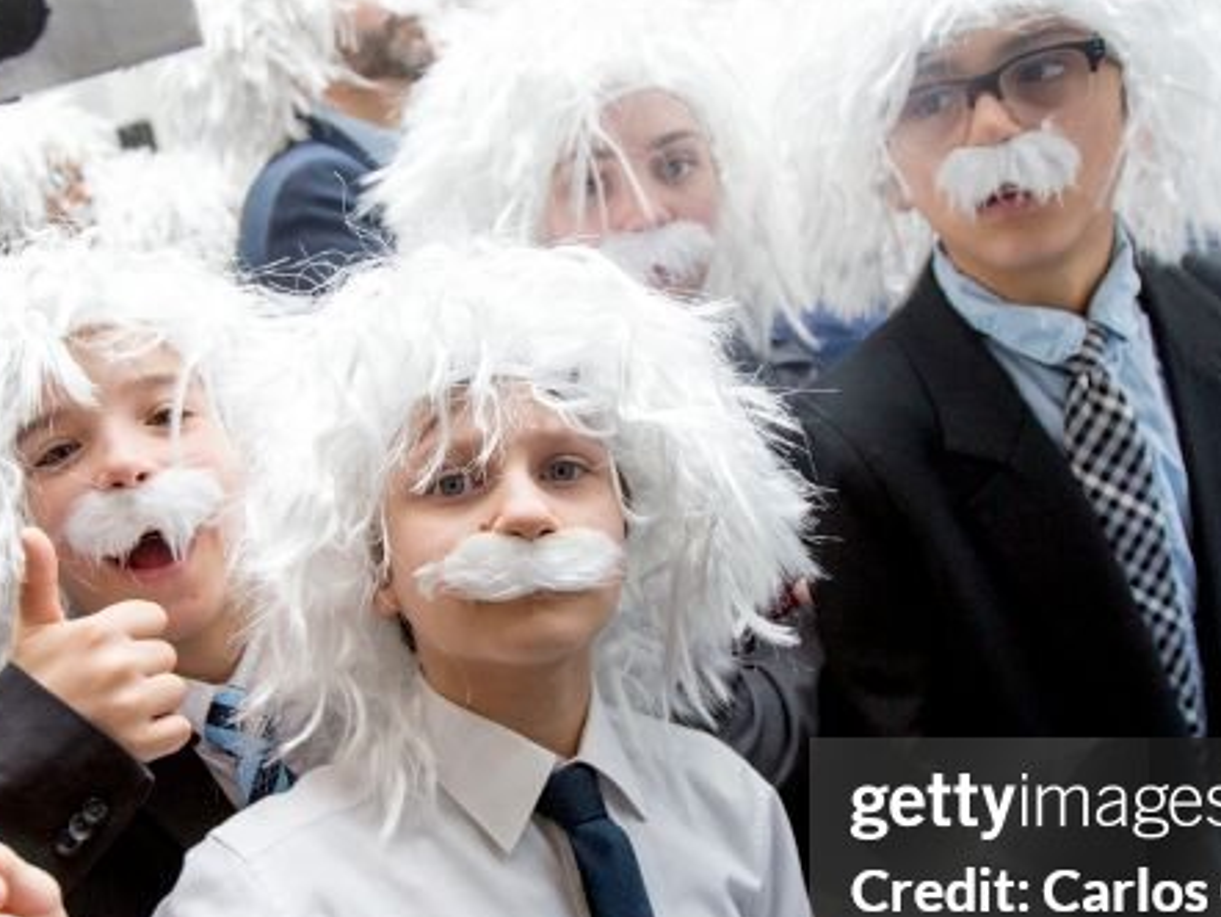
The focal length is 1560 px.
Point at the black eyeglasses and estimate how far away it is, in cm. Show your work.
Pixel: (1004, 84)
Edges: (896, 128), (1111, 53)
Span in pixels = sqrt((1111 - 896)**2 + (128 - 53)**2) = 228 px
Actual span ~ 14.9 cm
Depth = focal length * actual span / span in pixels = 1560 * 14.9 / 228 = 101.9 cm
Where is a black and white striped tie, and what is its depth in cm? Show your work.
Pixel: (1131, 515)
Edges: (1087, 327), (1200, 733)
Span in pixels = sqrt((1200 - 1087)**2 + (733 - 327)**2) = 421 px
Actual span ~ 27.4 cm
Depth = focal length * actual span / span in pixels = 1560 * 27.4 / 421 = 101.5 cm
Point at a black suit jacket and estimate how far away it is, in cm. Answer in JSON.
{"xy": [1075, 655], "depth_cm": 99.8}
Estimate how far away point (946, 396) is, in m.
1.013
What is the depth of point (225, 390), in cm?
95.0
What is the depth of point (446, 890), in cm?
75.2
